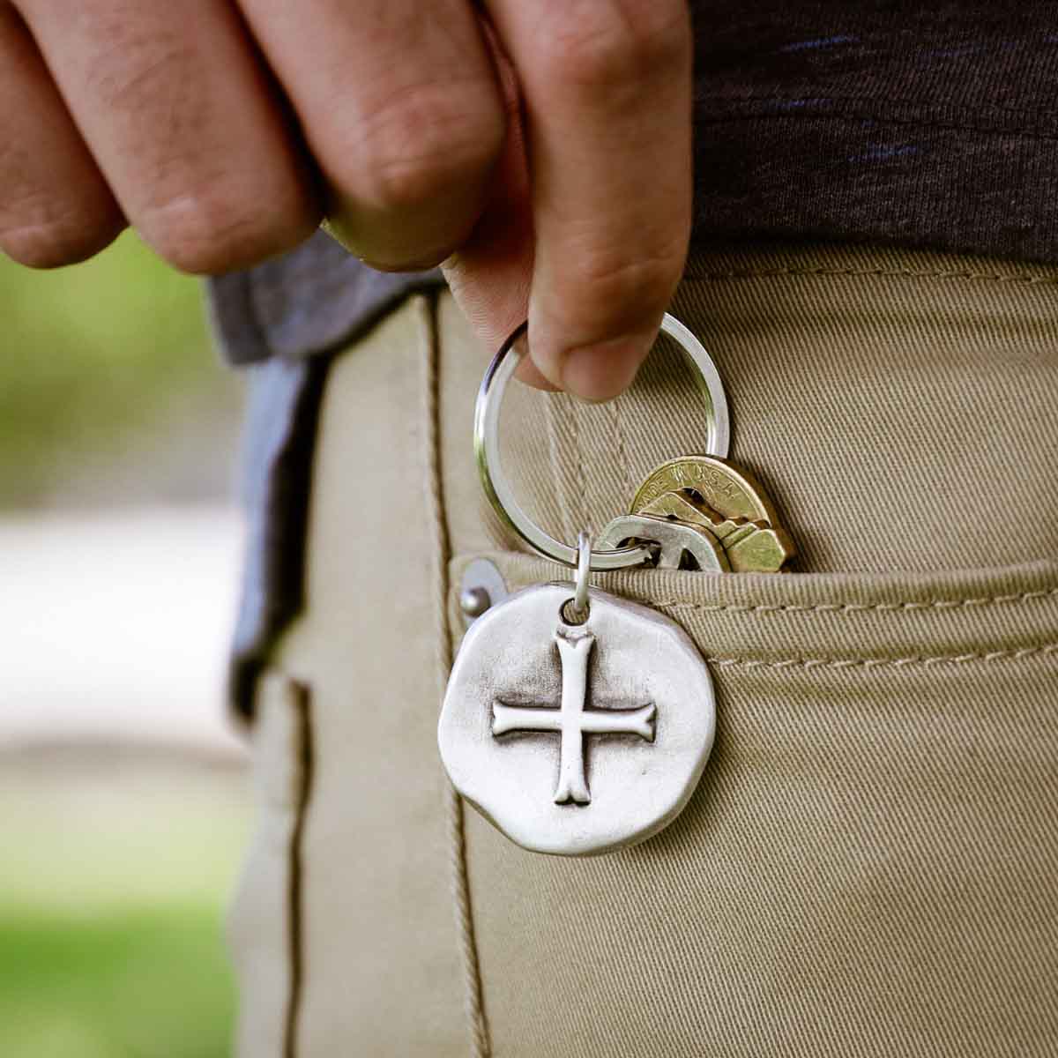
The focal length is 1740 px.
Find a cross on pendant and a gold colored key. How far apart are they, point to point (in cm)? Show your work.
Cross on pendant: at (572, 719), depth ≈ 21.5 cm
Gold colored key: at (718, 509), depth ≈ 21.6 cm
Difference across the image ≈ 3.2 cm
Depth difference = 21.6 - 21.5 = 0.1 cm
Straight-line distance = sqrt(difference across the image^2 + depth difference^2) = sqrt(3.2^2 + 0.1^2) = 3.2 cm
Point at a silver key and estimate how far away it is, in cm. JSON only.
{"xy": [667, 541], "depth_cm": 21.8}
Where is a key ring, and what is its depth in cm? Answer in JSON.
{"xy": [503, 486], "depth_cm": 22.7}
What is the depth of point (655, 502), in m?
0.219
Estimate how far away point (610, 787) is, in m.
0.213
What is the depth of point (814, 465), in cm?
21.3
